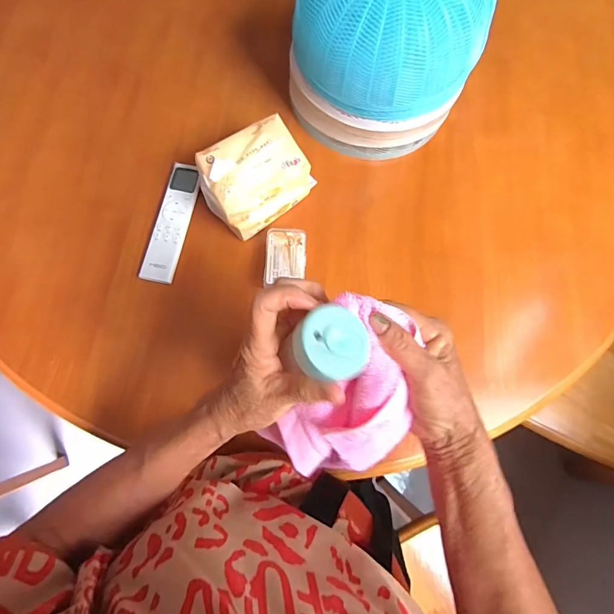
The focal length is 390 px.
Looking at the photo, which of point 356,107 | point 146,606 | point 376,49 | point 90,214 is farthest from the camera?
point 90,214

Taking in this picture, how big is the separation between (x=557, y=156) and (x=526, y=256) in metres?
0.174

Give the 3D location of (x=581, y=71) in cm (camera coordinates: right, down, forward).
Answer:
(43.9, -38.4, 61.3)

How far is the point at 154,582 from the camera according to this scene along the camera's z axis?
0.265 m

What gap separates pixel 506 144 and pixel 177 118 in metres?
0.501

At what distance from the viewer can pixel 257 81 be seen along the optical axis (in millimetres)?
576

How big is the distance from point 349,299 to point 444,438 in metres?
0.121

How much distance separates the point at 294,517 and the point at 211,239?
34.3 centimetres

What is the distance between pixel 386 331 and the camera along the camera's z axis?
0.287 metres

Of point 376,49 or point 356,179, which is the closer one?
point 376,49

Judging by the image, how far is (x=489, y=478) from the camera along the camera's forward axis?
0.307 metres

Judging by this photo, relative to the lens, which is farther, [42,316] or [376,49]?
[42,316]

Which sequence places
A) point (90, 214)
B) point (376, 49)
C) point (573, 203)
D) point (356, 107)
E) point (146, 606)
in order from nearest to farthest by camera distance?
point (146, 606) → point (376, 49) → point (356, 107) → point (90, 214) → point (573, 203)

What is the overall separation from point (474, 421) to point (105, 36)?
2.367 ft

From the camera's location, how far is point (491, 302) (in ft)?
1.798

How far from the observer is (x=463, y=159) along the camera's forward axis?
57.0 cm

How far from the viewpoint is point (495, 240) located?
55.9 cm

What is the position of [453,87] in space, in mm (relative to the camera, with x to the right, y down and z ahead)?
(179, -274, 461)

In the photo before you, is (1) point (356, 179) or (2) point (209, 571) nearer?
(2) point (209, 571)

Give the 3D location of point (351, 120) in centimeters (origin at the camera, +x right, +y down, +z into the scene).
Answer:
(5.8, -25.0, 49.1)

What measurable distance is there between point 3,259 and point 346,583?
544 millimetres

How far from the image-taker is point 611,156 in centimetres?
59.4

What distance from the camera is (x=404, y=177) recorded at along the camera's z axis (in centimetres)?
56.4
